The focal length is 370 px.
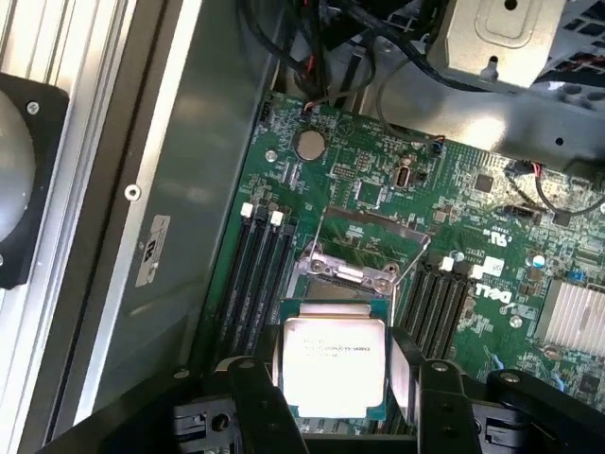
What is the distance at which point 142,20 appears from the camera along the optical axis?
107 mm

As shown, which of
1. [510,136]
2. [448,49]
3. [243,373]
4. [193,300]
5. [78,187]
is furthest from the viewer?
[78,187]

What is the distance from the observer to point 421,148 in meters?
0.254

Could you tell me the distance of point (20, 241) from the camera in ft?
0.926

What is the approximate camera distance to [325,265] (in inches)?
9.92

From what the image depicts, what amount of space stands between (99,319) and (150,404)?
0.122 ft

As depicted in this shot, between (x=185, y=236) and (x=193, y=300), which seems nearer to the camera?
(x=185, y=236)

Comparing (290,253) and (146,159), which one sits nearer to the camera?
(146,159)

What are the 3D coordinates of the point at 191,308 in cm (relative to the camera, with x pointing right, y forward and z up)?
(-7.1, 24.0, -5.0)

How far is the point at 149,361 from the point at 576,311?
0.869 ft

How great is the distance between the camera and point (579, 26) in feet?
0.648

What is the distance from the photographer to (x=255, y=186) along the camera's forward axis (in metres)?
0.259

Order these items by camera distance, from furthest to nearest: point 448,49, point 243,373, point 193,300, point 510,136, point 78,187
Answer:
point 78,187
point 510,136
point 193,300
point 448,49
point 243,373

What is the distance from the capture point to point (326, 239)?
25.8 cm

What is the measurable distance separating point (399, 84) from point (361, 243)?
11.8 cm

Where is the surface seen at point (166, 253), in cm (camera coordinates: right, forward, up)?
(-6.2, 17.0, -1.0)

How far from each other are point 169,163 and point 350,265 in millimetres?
145

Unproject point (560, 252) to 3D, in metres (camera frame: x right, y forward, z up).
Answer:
(0.177, 0.252, -0.014)

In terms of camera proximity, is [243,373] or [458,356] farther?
[458,356]

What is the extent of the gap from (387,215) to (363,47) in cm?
12.1

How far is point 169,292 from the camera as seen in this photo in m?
0.189

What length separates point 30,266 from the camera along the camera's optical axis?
289 millimetres

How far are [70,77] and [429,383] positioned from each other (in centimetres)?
32.6
